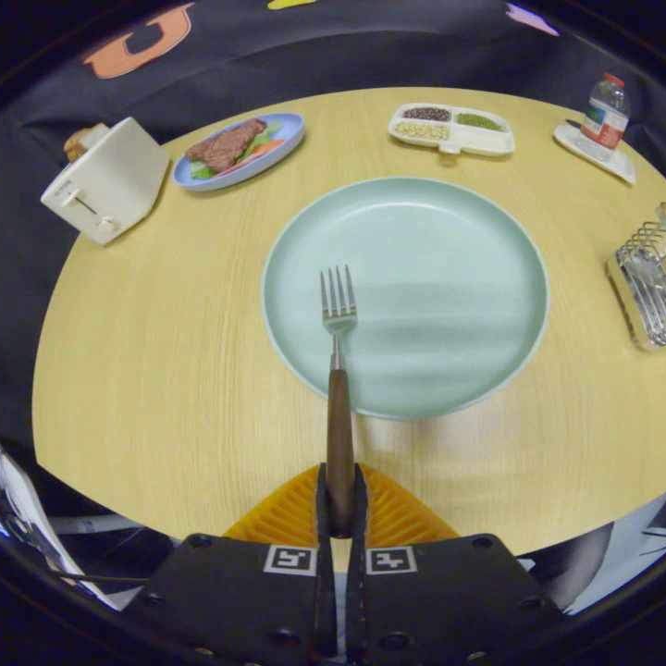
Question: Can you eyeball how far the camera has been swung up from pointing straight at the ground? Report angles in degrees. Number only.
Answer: 24

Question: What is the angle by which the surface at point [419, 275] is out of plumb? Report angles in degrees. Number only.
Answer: 88

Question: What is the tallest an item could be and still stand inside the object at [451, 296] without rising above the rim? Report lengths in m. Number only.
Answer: 0.02

